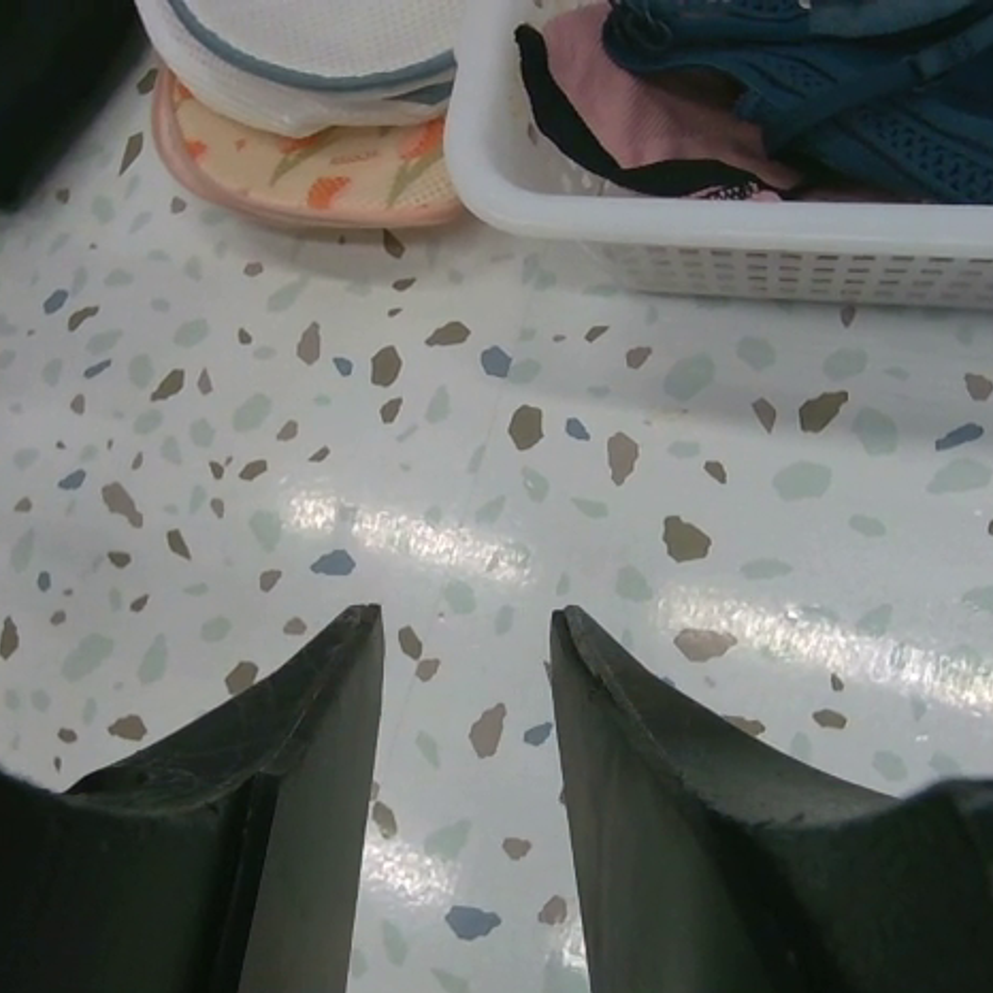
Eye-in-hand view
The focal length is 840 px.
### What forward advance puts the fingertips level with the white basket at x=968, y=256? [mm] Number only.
99

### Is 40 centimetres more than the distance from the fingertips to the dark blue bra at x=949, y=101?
yes

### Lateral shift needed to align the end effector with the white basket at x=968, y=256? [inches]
4.9 to the right

